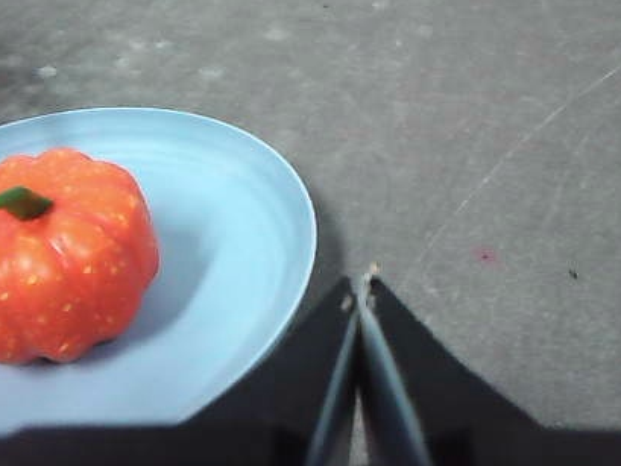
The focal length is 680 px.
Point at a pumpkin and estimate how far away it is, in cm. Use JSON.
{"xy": [35, 261], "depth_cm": 22.4}
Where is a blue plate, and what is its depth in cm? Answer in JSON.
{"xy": [231, 208], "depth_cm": 31.8}
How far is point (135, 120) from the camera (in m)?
0.346
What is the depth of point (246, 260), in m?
0.294
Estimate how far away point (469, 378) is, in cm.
9.0
